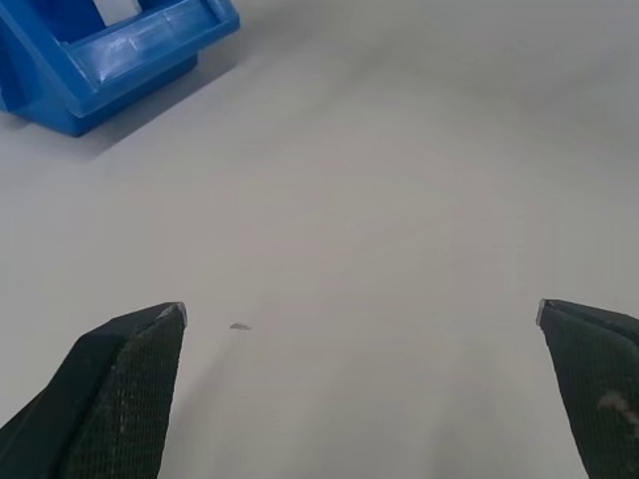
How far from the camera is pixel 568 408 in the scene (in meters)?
0.088

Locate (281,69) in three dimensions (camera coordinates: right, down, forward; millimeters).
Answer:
(-23, -103, 321)

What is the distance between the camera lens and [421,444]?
0.135 meters

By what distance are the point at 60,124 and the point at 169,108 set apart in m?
0.056

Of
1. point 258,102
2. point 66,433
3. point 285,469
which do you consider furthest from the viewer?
point 258,102

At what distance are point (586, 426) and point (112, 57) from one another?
0.234m

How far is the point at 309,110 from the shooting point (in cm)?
28.8

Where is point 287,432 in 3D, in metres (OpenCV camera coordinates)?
(-0.009, 0.054, 0.141)

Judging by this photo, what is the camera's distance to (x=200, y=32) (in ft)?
0.887

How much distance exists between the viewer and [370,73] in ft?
1.060

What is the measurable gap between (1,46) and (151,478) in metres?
0.227

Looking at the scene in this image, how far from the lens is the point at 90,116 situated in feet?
0.846

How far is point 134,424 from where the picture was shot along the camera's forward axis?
2.87 inches

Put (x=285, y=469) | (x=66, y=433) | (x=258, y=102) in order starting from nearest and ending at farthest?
(x=66, y=433)
(x=285, y=469)
(x=258, y=102)

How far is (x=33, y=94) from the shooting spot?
0.803ft

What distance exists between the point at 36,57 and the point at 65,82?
1.5 centimetres

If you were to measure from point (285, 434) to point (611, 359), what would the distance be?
0.091 metres

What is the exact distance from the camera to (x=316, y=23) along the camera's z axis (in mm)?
376

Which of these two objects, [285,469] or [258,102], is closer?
[285,469]

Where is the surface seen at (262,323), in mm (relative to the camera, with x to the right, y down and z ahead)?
(-20, 29, 176)

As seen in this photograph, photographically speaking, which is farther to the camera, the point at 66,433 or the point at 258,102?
the point at 258,102

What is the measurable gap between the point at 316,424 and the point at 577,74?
0.997 feet
